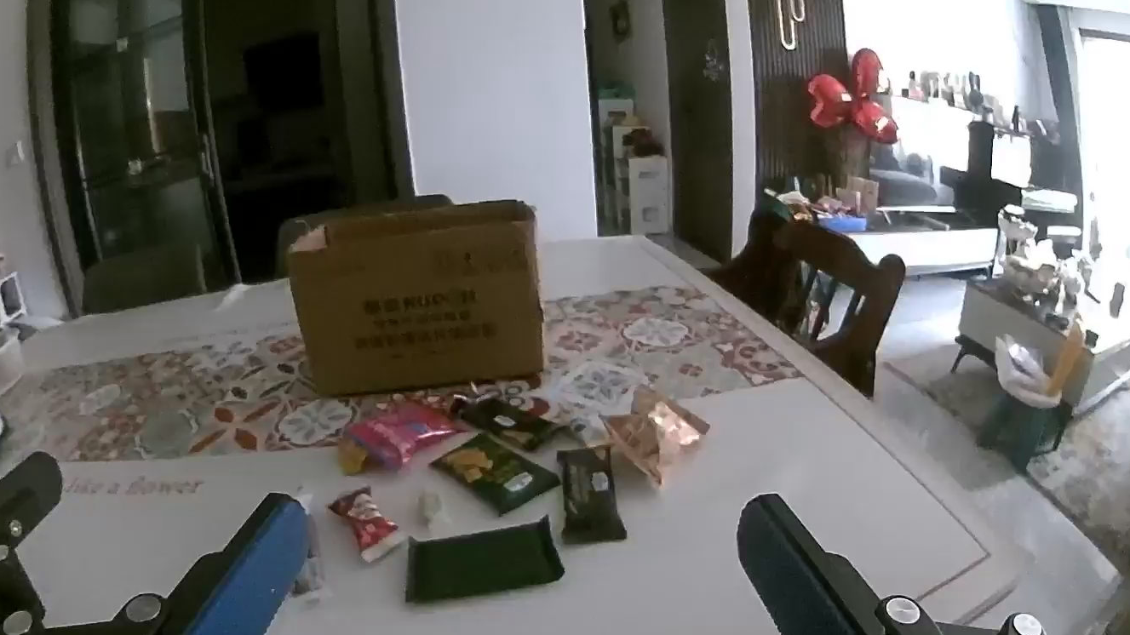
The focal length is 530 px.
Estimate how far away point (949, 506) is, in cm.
27.2
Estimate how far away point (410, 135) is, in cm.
155.2
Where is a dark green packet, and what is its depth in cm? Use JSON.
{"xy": [484, 466], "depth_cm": 37.0}
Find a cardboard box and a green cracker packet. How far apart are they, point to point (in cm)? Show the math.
Cardboard box: pixel (409, 297), depth ≈ 45.9 cm
Green cracker packet: pixel (503, 420), depth ≈ 42.6 cm
Gap across the image ≈ 13.5 cm
Depth gap = 45.9 - 42.6 = 3.3 cm
Distance = sqrt(gap across the image^2 + depth gap^2) = sqrt(13.5^2 + 3.3^2) = 13.9 cm
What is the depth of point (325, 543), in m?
0.318
